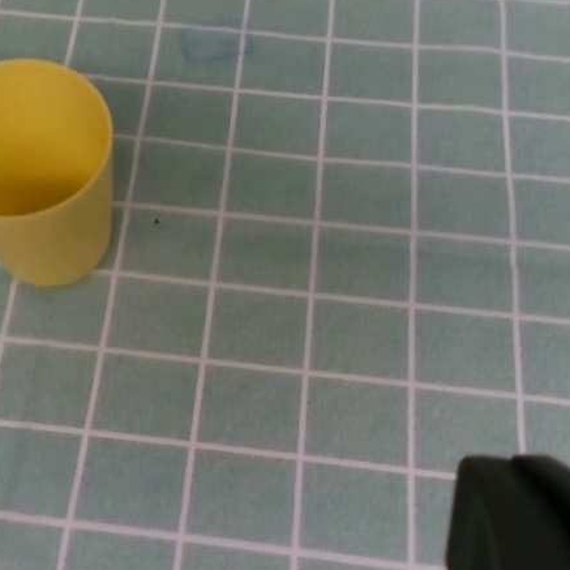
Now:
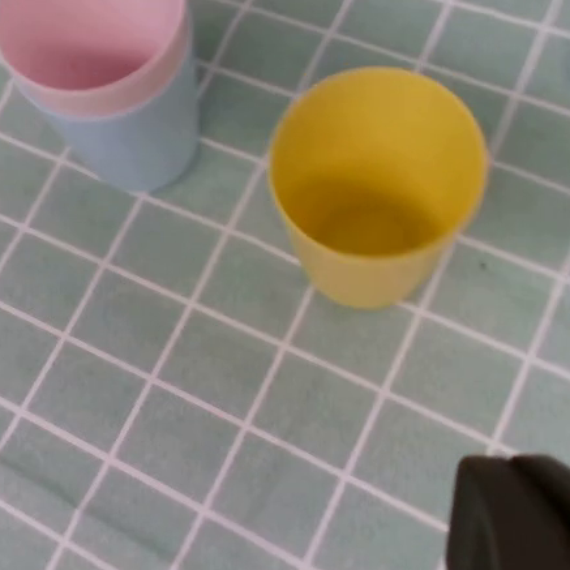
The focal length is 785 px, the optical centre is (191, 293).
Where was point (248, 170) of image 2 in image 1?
out of view
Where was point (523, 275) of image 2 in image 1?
[191, 220]
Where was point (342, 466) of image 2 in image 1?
[81, 424]
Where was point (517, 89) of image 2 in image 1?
[149, 77]
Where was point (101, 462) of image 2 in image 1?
out of view
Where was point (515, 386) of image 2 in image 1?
[208, 310]
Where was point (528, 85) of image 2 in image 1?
[157, 72]
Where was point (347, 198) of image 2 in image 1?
[25, 194]
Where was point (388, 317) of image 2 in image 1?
[89, 286]
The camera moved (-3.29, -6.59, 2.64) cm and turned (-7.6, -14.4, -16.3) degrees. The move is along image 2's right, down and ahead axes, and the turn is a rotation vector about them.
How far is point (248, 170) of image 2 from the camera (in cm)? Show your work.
Match in image 1: out of view, so can't triangulate
Depth ≈ 39.2 cm
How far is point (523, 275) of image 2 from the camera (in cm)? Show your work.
Match in image 1: (191, 220)
Lens distortion: small
Corrected for the turn = (191, 220) rotated by (7.6, 14.4, 16.3) degrees = (430, 142)
Parallax in y = 142 - 275 = -133 px
Pixels from centre = 142 - 293 = -151 px
Depth = (focal length · move down - pixels from centre · move ahead) / parallax = (785 · (-6.59) - (-151) · 2.64) / (-133) = (-5173.15 - (-398.64)) / (-133) = -4774.51 / (-133) = 35.9 cm
